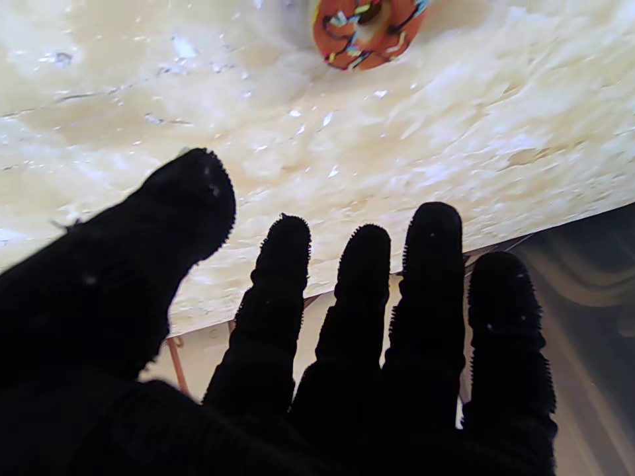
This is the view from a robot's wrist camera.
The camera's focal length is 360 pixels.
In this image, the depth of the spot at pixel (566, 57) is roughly 214 millimeters.
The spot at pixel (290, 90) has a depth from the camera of 183 millimeters.
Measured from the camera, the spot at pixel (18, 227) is 223 millimeters away.
